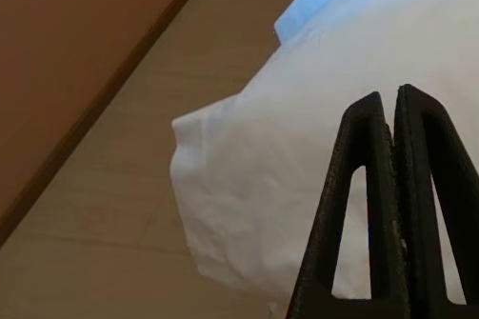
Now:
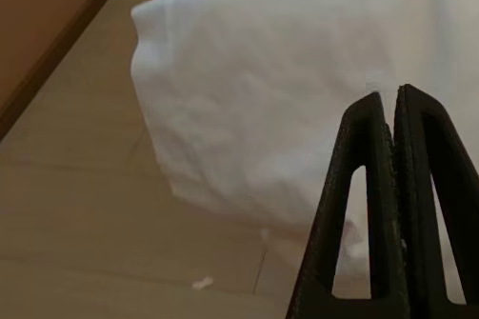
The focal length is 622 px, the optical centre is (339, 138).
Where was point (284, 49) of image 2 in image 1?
[296, 158]
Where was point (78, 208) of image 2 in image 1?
[96, 278]
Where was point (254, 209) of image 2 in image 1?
[269, 286]
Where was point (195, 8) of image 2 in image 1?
[226, 124]
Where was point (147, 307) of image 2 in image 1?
out of view
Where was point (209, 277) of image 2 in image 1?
out of view
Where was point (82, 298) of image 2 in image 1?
out of view
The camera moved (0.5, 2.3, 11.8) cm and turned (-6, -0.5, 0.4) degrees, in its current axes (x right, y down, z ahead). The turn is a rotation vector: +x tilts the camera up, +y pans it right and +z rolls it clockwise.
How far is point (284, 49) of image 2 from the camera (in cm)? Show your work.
In image 1: (296, 158)
Lens distortion: small
Without the rotation = (296, 158) rotated by (6, 0.5, -0.4) degrees = (301, 93)
Shift in y = 93 - 49 = 44 px
Pixels from centre = 93 - 138 = -45 px
Depth = (focal length * move down - pixels from centre * move ahead) / shift = (622 * 2.3 - (-45) * 11.8) / 44 = (1430.6 - (-531)) / 44 = 1961.6 / 44 = 44.6 cm
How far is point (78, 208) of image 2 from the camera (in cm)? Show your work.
In image 1: (96, 278)
Lens distortion: small
Without the rotation = (96, 278) rotated by (6, 0.5, -0.4) degrees = (107, 212)
Shift in x = 107 - 78 = 29 px
Pixels from centre = 107 - 339 = -232 px
Depth = (focal length * move right - pixels from centre * move ahead) / shift = (622 * 0.5 - (-232) * 11.8) / 29 = (311 - (-2737.6)) / 29 = 3048.6 / 29 = 105.1 cm
